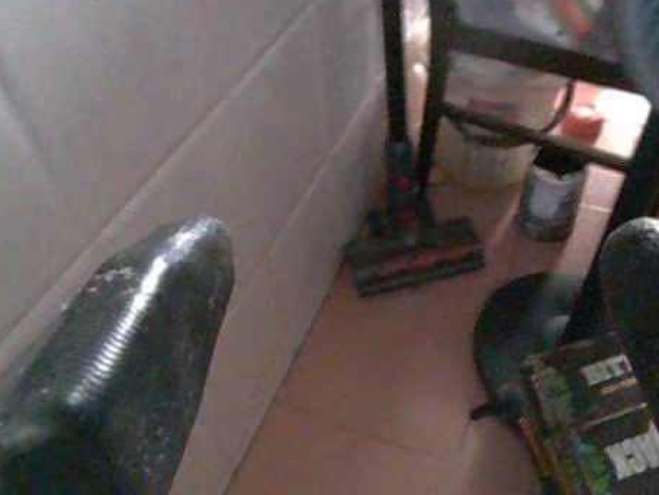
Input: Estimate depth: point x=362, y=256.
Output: It's about 91.7cm away.
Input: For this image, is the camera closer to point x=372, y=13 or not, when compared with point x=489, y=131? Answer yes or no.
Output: yes
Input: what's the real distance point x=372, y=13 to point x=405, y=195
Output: My estimate is 28.0cm.
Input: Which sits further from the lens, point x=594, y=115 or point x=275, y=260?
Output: Point x=594, y=115 is the more distant one.
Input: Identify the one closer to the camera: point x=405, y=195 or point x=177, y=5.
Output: Closer: point x=177, y=5
